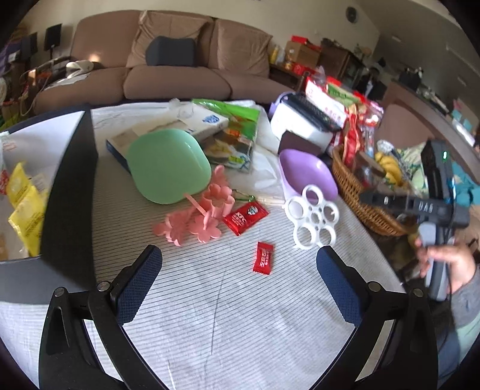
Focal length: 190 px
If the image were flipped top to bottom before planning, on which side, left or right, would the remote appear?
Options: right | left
right
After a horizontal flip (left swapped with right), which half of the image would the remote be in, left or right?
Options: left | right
left
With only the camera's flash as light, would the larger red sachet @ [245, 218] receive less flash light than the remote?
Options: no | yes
no
